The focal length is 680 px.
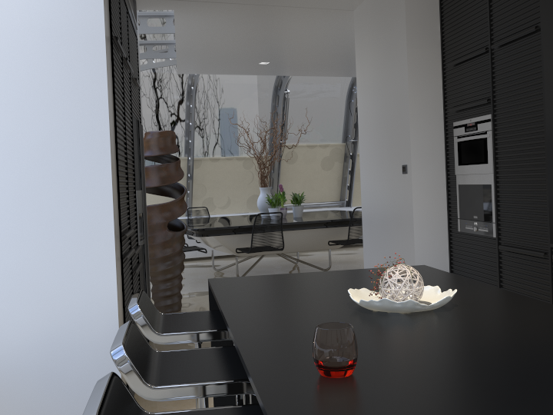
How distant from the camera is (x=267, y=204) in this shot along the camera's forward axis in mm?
9452

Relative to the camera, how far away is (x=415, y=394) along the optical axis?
131 cm

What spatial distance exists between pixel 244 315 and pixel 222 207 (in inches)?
391

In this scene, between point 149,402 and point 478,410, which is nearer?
point 478,410

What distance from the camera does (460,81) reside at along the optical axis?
4.93 meters

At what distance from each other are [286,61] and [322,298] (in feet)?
23.7

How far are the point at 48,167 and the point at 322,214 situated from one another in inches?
267

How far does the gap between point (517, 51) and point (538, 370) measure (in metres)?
3.10

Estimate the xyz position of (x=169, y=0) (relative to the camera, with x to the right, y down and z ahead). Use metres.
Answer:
(-0.94, -1.82, 5.94)

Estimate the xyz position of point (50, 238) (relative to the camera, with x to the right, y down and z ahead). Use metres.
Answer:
(-1.12, 0.15, 3.36)

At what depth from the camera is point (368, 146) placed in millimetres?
6351

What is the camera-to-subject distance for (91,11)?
3347 millimetres

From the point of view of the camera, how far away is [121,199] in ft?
12.7

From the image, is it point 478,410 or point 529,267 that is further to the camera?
point 529,267

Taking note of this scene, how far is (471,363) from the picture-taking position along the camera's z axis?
151 cm

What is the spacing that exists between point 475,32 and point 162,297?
154 inches

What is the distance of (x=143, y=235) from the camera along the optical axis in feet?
17.4

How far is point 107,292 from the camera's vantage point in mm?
3405

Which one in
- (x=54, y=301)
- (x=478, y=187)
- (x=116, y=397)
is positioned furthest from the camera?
(x=478, y=187)

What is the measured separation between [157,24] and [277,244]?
3145 millimetres

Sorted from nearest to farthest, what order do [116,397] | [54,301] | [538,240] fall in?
[116,397]
[54,301]
[538,240]

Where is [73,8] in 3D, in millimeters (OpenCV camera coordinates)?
(-1004, -985, 3337)
